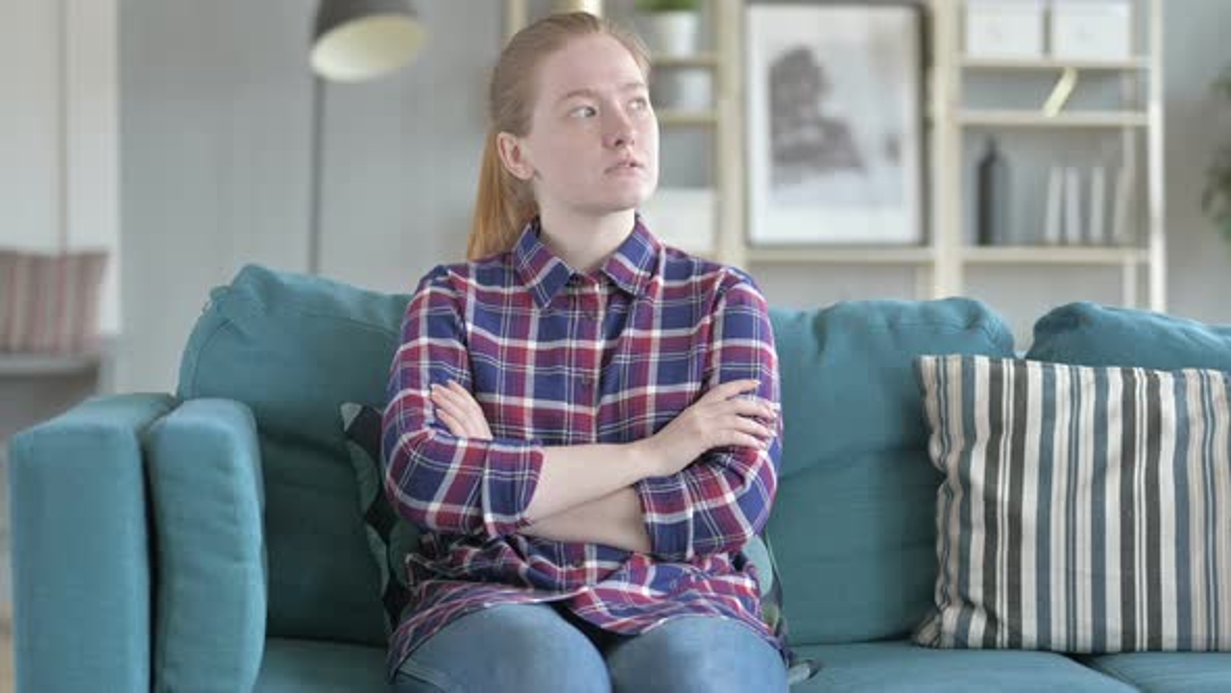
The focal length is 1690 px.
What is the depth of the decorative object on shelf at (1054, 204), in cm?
546.5
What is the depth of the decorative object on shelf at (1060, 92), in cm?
559.4
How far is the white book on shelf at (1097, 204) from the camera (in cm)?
548.4
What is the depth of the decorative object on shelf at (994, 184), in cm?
548.0
